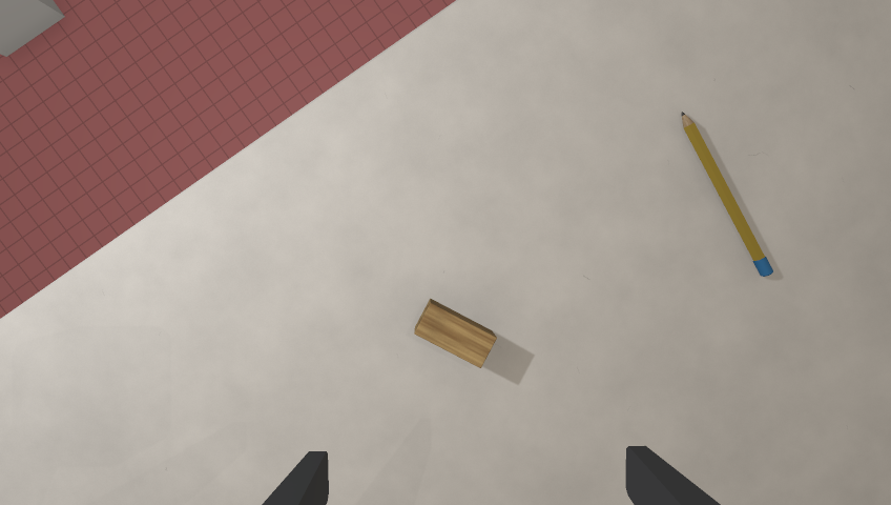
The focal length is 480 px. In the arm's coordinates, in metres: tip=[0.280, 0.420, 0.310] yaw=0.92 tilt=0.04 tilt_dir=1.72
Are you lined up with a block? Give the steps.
Block: at (455, 332)
Where the gripper would land: (445, 327)
Gap right in the picture ≈ 0.007 m
Gap up in the picture ≈ -0.005 m
Picture right, in the arm's axes = (cos(yaw), sin(yaw)) = (cos(0.92), sin(0.92)) = (0.606, 0.796)
Picture up, in the arm's axes = (-sin(yaw), cos(yaw)) = (-0.796, 0.606)
Move = gap right · picture right + gap up · picture up = 0.007 · (0.606, 0.796) + (-0.005) · (-0.796, 0.606) = (0.008, 0.003) m
Target = tip + move = (0.280, 0.420) + (0.008, 0.003) = (0.288, 0.423) m
Distance to move = √(0.008² + 0.003²) = 0.009 m
Lined up (within 0.02 m)? 0.009 < 0.02, so yes
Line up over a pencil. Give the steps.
Pencil: at (726, 197)
Where the gripper would land: (445, 327)
Gap right in the picture ≈ 0.226 m
Gap up in the picture ≈ 0.095 m
Picture right, in the arm's axes = (cos(yaw), sin(yaw)) = (cos(0.92), sin(0.92)) = (0.606, 0.796)
Picture up, in the arm's axes = (-sin(yaw), cos(yaw)) = (-0.796, 0.606)
Move = gap right · picture right + gap up · picture up = 0.226 · (0.606, 0.796) + 0.095 · (-0.796, 0.606) = (0.061, 0.237) m
Target = tip + move = (0.280, 0.420) + (0.061, 0.237) = (0.341, 0.657) m
Distance to move = √(0.061² + 0.237²) = 0.245 m
Lined up to begin with (within 0.02 m)? 0.245 ≥ 0.02, so no
